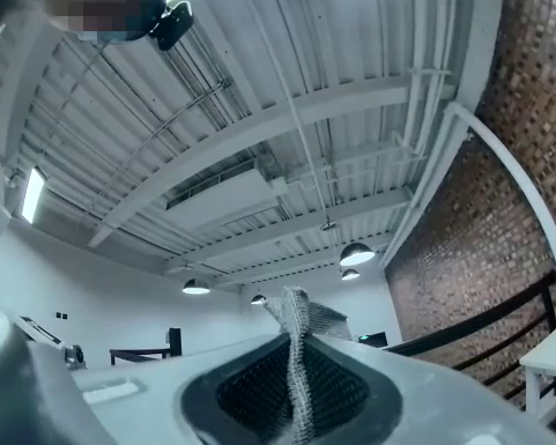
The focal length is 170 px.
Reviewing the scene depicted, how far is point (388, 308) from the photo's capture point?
451.0cm

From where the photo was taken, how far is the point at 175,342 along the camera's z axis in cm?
238.2

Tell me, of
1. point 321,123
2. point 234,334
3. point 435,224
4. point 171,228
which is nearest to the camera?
point 321,123

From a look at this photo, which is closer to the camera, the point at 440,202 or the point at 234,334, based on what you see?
the point at 440,202

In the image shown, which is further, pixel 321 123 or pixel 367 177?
pixel 367 177

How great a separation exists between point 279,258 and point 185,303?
280.1 cm

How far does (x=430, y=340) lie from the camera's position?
0.555 m

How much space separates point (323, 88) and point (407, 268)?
3.861m

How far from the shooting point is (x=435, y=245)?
6.754 feet

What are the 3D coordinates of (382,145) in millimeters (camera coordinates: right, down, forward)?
(1208, -965, 1825)

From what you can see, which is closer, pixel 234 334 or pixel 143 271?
pixel 143 271

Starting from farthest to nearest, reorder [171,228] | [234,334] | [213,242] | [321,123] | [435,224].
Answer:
[234,334]
[213,242]
[171,228]
[435,224]
[321,123]

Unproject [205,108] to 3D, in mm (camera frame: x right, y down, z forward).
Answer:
(-689, -1076, 1487)

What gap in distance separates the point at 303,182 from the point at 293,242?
7.207 feet

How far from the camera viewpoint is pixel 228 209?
223.9 cm

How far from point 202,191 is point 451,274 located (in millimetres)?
3400

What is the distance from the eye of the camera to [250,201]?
2.154 metres

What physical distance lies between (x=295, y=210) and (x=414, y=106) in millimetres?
2224

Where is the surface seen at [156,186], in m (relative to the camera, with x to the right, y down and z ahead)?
(-1.365, -0.431, 1.809)

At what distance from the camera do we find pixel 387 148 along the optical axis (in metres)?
1.764

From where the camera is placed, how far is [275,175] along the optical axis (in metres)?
2.213

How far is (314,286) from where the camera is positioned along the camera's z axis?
560.7cm

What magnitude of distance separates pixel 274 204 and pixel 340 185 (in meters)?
1.092
